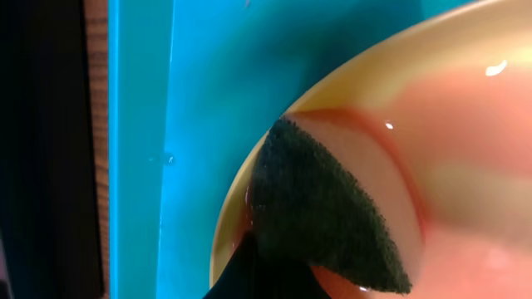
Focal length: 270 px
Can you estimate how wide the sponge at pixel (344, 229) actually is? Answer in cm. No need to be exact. Maybe 4 centimetres.
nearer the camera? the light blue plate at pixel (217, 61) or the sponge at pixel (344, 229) That would be the sponge.
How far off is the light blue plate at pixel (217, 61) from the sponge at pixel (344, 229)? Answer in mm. I'd say 71 millimetres.
